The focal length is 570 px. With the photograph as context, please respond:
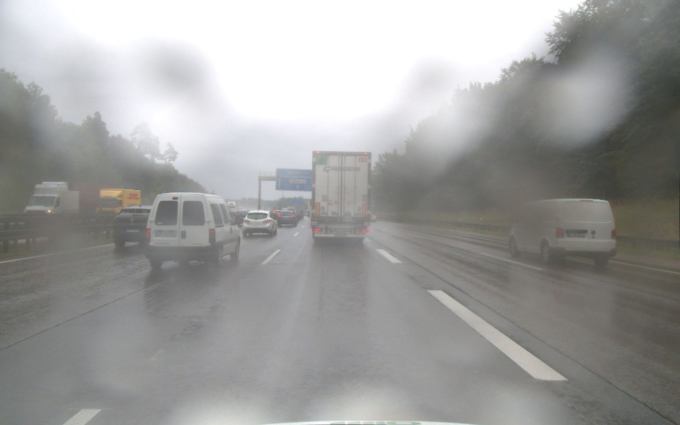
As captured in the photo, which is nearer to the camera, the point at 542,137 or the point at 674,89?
the point at 674,89

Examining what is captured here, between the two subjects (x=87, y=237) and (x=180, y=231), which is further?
(x=87, y=237)

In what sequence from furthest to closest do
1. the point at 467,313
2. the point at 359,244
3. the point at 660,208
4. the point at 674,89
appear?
the point at 674,89 > the point at 660,208 > the point at 359,244 > the point at 467,313

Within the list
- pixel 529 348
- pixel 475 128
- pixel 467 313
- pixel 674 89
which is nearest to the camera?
pixel 529 348

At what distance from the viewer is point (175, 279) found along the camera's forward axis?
13.8m

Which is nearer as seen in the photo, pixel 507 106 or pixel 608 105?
pixel 608 105

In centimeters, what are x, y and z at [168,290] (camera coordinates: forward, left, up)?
(1373, 427, -186)

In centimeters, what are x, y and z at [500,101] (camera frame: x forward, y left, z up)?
(6606, -1793, 1189)

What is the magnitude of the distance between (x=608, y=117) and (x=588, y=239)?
110 ft

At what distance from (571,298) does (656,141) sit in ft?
84.8

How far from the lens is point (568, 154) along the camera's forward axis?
181 ft

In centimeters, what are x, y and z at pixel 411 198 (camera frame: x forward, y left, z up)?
(2482, -286, 44)

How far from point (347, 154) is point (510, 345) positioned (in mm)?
18905

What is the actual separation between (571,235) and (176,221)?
10.5m

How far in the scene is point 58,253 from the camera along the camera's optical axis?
750 inches

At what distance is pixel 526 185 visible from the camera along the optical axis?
2670 inches

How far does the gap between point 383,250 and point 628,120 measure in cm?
2489

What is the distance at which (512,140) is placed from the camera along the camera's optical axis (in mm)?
63395

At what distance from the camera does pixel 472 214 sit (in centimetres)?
6890

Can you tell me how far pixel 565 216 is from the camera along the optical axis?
1640 centimetres

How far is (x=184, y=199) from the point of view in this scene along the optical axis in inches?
548

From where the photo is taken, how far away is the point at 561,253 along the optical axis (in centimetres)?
1645

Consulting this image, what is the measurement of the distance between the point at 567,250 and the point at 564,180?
132 ft
